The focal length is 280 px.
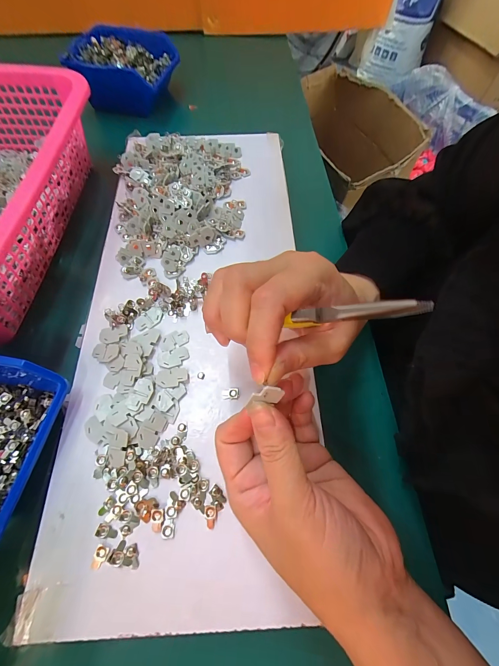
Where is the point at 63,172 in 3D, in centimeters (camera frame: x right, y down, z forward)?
(-19.9, -17.2, 29.4)

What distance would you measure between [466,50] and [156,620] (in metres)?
2.351

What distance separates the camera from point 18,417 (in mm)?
221

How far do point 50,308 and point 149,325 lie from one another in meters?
0.150

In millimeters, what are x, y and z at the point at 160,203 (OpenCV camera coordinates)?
(-97, -141, 300)

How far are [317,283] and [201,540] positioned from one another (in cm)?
18.7

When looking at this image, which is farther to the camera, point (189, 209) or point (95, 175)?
point (95, 175)

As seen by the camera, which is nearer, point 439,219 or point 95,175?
point 439,219

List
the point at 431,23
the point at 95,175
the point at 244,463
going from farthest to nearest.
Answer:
1. the point at 431,23
2. the point at 95,175
3. the point at 244,463

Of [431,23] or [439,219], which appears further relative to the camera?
[431,23]

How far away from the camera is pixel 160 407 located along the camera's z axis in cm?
22.2

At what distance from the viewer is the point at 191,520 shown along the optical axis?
7.59 inches

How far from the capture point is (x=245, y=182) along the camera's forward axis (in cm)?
33.9

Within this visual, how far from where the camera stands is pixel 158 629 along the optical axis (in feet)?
0.549

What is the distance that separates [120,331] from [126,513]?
14.3 cm

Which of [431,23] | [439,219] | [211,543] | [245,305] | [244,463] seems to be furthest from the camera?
[431,23]

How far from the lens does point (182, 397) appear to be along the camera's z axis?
22.8 cm

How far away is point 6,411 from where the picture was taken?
222 millimetres

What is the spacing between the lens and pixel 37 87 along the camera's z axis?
1.052ft

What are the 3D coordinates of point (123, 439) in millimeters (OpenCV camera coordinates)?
(-95, 81, 208)

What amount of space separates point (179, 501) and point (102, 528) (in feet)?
0.176

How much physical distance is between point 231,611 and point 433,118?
1.560m

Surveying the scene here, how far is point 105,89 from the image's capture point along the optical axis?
1.313ft
